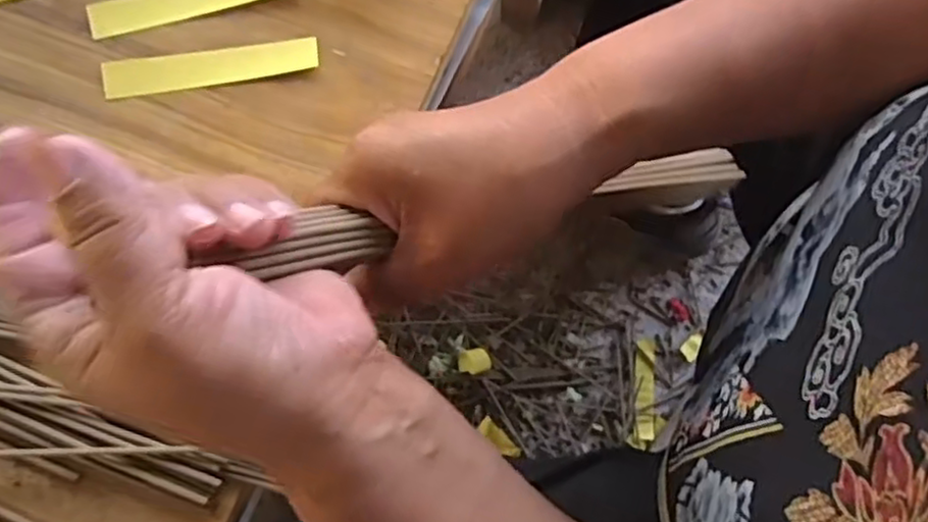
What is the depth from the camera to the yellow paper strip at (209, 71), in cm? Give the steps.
Opposite edges: (102, 83), (319, 53)
Actual size parallel to the image plane ≈ 11.8 cm
Apparent size = √((319 - 102)² + (83 - 53)²) = 219 px
Focal length ≈ 710 px
Distance from the camera = focal length · actual size / apparent size = 710 · 11.8 / 219 = 38.3 cm
